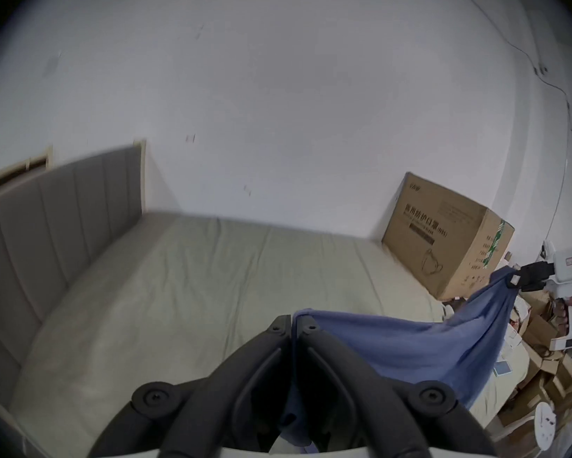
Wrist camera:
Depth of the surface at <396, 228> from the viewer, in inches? Close to 45.1 in.
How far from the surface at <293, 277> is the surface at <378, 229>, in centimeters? About 81.1 cm, straight-line.
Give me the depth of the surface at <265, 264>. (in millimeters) It's roughly 751 mm from the lens.
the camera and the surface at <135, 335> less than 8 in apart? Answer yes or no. no
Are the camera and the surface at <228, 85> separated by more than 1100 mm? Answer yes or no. no
